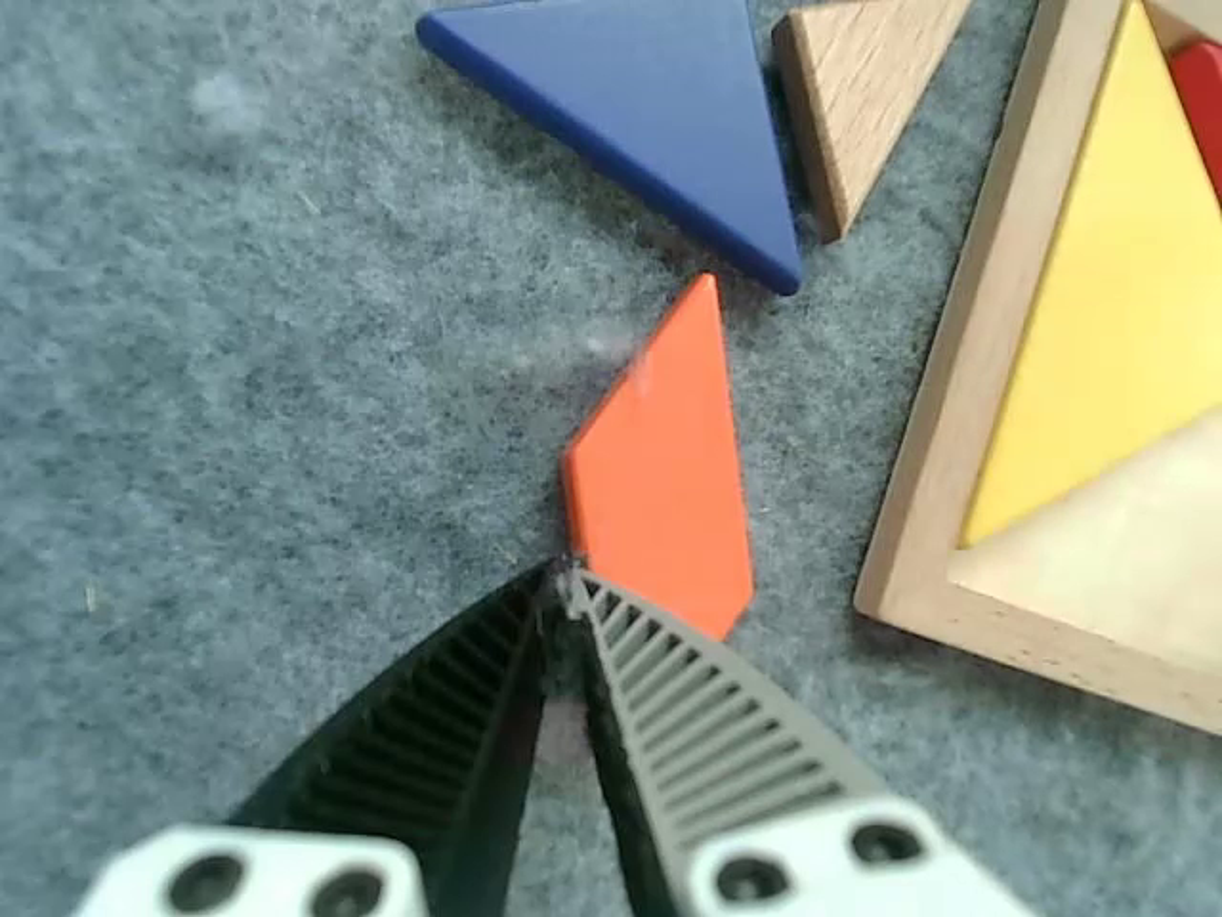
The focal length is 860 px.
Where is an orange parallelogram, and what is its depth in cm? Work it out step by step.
Pixel: (659, 469)
Edges: (561, 474), (738, 453)
Size in the image = √((738 - 561)² + (474 - 453)²) = 178 px
Physical size ≈ 2.6 cm
Depth = focal length × physical size / size in the image = 860 × 2.6 / 178 = 12.6 cm
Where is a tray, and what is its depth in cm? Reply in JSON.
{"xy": [955, 383], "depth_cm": 13.4}
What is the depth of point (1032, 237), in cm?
13.6
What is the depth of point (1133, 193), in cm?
13.9
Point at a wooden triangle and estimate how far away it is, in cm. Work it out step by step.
Pixel: (860, 79)
Edges: (774, 55), (903, 125)
Size in the image = √((903 - 774)² + (125 - 55)²) = 147 px
Physical size ≈ 2.2 cm
Depth = focal length × physical size / size in the image = 860 × 2.2 / 147 = 12.9 cm
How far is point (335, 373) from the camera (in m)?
0.119
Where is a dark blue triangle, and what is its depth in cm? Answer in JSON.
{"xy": [640, 98], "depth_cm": 11.9}
